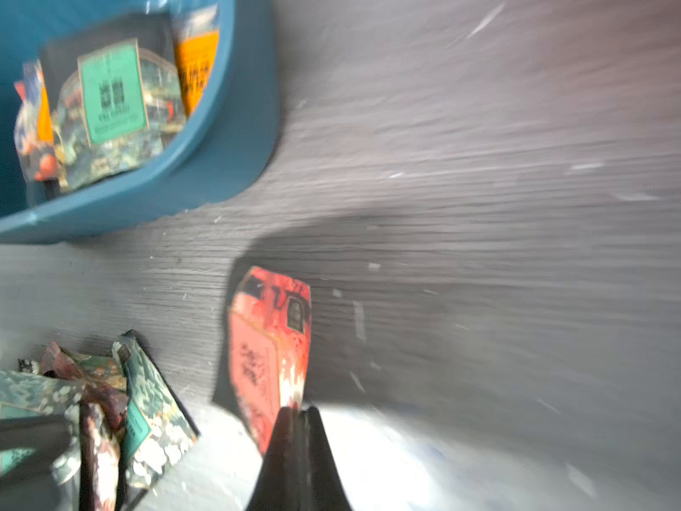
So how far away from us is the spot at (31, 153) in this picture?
158 mm
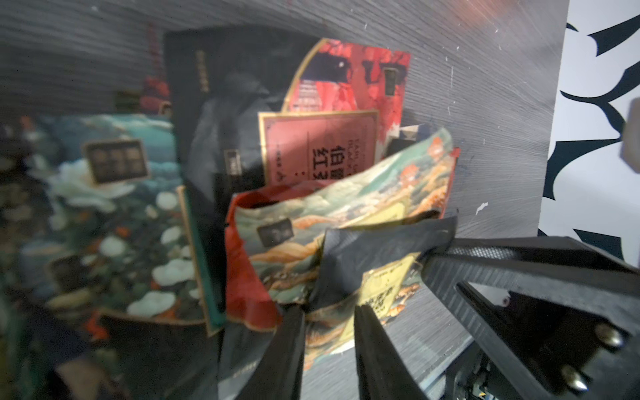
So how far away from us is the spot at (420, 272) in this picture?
121 mm
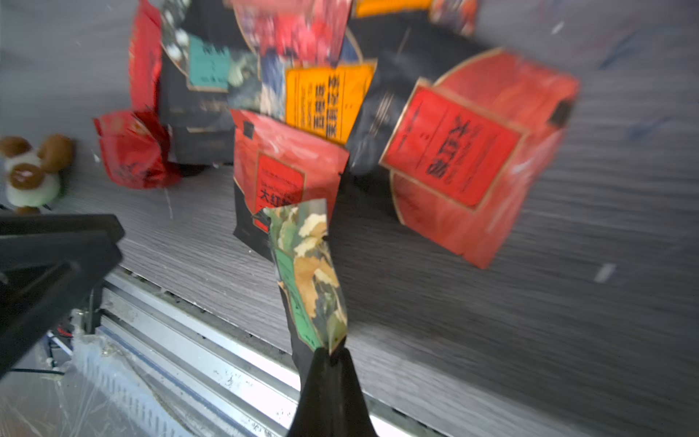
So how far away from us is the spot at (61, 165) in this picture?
289 mm
